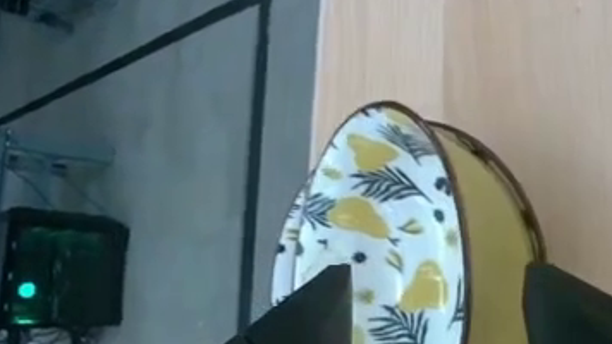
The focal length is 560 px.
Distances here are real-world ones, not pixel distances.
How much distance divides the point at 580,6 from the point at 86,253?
2925mm

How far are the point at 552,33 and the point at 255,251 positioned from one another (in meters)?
1.84

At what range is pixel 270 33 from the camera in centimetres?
216.1

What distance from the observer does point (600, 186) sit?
19.0 centimetres

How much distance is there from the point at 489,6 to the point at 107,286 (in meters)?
2.85

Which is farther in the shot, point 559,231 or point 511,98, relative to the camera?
point 511,98

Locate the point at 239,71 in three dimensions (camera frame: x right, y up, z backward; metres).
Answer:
(-0.251, 0.396, -2.285)

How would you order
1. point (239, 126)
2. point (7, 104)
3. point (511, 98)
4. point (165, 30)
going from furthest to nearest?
1. point (7, 104)
2. point (165, 30)
3. point (239, 126)
4. point (511, 98)

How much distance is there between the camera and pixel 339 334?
0.282 feet

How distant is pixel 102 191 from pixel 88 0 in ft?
4.65

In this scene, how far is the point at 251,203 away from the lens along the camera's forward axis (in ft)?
6.81

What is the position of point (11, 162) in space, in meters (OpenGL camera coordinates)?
(-1.583, 0.046, -3.298)

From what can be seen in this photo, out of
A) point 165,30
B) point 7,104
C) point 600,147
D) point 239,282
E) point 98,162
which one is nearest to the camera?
point 600,147

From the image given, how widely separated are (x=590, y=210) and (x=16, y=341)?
3264 millimetres

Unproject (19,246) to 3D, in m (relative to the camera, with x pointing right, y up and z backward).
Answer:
(-1.316, -0.353, -2.802)

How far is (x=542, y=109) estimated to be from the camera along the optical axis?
214 mm

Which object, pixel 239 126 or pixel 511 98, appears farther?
pixel 239 126

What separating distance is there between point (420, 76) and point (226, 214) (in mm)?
1966

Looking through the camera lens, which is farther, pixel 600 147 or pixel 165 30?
pixel 165 30

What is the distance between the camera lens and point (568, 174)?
201 millimetres

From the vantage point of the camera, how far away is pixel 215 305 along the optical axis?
2140mm

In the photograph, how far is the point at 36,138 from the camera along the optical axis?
11.276ft

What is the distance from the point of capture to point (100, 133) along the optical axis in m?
3.22
